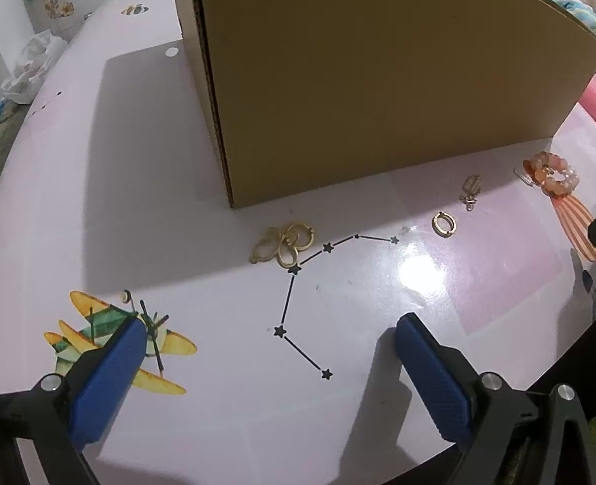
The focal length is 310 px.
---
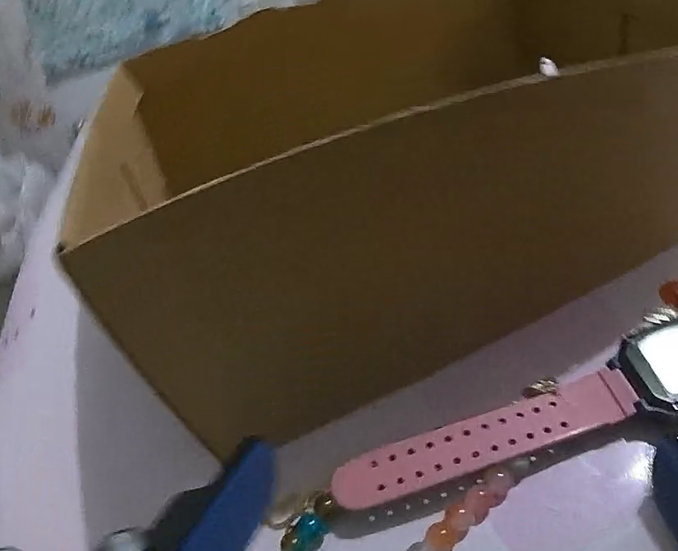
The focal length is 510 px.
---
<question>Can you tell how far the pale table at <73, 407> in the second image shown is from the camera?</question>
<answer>23.0 centimetres.</answer>
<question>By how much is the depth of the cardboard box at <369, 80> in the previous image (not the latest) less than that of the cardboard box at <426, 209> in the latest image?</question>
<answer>4.6 centimetres.</answer>
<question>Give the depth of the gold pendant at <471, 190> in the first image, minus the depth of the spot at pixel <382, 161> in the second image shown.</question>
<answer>2.7 centimetres.</answer>
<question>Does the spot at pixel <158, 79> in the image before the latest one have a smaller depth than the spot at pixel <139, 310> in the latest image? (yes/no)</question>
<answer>No.</answer>
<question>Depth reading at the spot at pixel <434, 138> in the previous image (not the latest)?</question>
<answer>14.6 centimetres.</answer>
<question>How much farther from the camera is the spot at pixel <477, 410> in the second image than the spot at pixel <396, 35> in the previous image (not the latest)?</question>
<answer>9.5 centimetres.</answer>
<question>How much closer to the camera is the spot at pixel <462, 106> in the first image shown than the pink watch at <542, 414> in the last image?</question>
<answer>2.9 centimetres.</answer>
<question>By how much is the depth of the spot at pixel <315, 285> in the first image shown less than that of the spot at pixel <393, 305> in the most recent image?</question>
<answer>4.3 centimetres.</answer>
